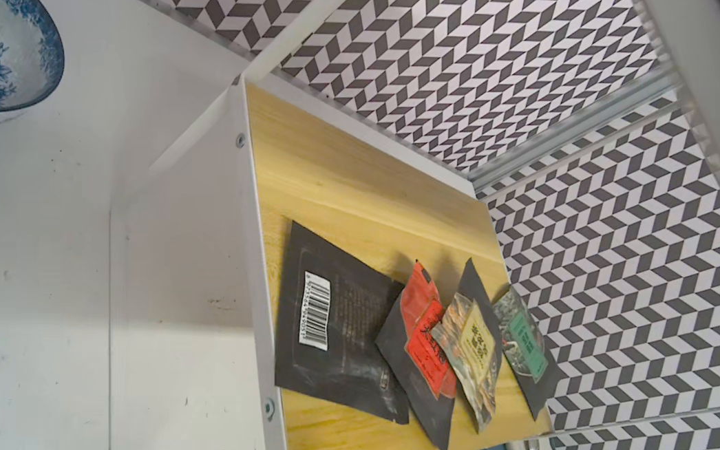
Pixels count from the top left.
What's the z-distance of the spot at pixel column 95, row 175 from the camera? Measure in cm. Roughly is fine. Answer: The spot at pixel column 95, row 175 has a depth from the camera of 33 cm.
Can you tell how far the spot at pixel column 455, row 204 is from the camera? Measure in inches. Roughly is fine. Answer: The z-distance from the camera to the spot at pixel column 455, row 204 is 16 in.
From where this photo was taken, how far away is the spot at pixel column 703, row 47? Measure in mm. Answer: Relative to the camera, the spot at pixel column 703, row 47 sits at a depth of 129 mm.
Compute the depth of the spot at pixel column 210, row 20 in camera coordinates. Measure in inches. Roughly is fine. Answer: The spot at pixel column 210, row 20 has a depth from the camera of 20 in.
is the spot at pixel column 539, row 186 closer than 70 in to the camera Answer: yes
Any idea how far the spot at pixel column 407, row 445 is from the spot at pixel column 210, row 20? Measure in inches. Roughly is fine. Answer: The direct distance between the spot at pixel column 407, row 445 and the spot at pixel column 210, row 20 works out to 18 in.
